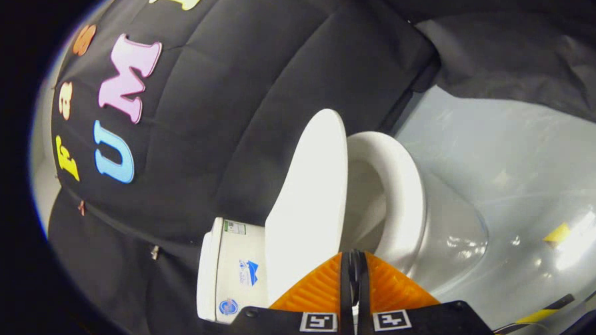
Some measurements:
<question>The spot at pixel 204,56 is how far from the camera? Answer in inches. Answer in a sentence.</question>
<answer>Relative to the camera, the spot at pixel 204,56 sits at a depth of 25.1 in.</answer>
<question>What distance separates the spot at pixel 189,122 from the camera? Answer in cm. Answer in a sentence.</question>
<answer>The camera sees the spot at pixel 189,122 at a depth of 79.4 cm.</answer>
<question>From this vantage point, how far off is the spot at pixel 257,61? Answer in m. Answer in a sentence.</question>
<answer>From the lens, the spot at pixel 257,61 is about 0.690 m away.</answer>
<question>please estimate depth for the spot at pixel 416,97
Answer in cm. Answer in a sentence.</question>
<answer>The spot at pixel 416,97 has a depth from the camera of 94.1 cm.</answer>
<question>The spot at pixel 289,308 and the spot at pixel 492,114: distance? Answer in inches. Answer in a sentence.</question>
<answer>The spot at pixel 492,114 lies at a distance from the spot at pixel 289,308 of about 35.7 in.</answer>
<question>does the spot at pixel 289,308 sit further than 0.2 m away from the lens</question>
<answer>no</answer>
